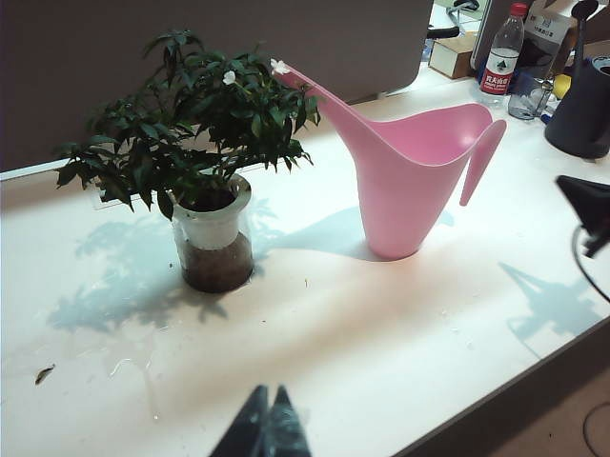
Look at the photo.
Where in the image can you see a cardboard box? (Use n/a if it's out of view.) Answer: (456,52)
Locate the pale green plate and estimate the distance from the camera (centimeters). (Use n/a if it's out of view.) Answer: n/a
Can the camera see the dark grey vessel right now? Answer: yes
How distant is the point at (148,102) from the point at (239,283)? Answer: Approximately 26.3 cm.
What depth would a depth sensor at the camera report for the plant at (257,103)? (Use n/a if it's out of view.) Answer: Maybe 39.9 cm.
